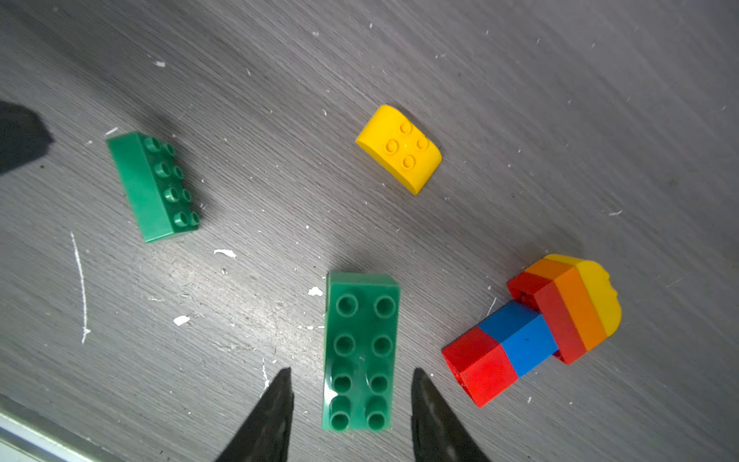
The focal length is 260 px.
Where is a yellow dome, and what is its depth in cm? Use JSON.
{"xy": [400, 148], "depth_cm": 18.4}
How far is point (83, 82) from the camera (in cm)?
18.1
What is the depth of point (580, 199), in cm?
22.1
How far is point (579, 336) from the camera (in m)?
0.194
